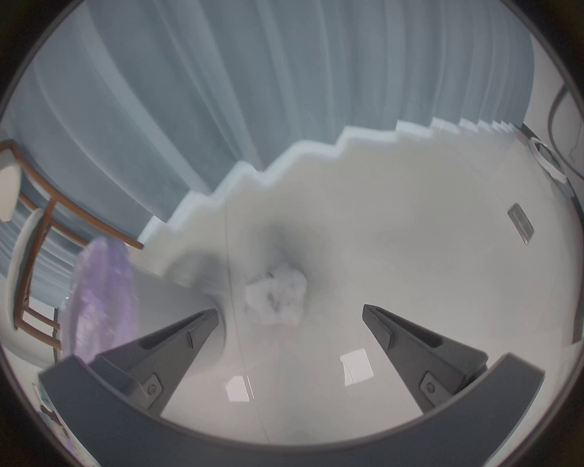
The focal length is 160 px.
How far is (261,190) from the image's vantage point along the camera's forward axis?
16.31 inches

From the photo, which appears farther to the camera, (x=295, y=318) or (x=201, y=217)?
(x=201, y=217)

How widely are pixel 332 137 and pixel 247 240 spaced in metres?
0.362

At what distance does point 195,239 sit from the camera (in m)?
0.388

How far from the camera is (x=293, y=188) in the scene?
0.394m

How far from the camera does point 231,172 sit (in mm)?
468

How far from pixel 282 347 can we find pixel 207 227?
1.116 ft

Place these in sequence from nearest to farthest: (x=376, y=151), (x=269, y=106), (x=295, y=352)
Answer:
(x=295, y=352) → (x=269, y=106) → (x=376, y=151)

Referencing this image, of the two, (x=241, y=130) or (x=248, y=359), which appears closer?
(x=248, y=359)

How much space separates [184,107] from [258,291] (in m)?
0.423

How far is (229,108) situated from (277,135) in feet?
0.496

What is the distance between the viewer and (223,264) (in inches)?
13.50

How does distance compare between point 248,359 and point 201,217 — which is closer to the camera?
point 248,359

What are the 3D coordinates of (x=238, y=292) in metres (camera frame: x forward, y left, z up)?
(0.306, 0.110, -0.122)

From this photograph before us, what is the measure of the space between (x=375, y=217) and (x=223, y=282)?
0.354 meters

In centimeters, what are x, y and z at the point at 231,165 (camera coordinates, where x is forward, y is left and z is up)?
(45.7, 18.9, 21.5)

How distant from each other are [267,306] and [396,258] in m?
0.237

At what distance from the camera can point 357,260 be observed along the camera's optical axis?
0.891 ft

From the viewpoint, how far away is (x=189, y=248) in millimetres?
380

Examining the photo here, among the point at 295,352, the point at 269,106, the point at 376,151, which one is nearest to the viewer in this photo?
the point at 295,352

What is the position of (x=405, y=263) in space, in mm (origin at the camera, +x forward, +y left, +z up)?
(243, -207, -54)

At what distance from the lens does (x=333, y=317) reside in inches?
9.24

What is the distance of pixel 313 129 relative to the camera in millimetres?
395
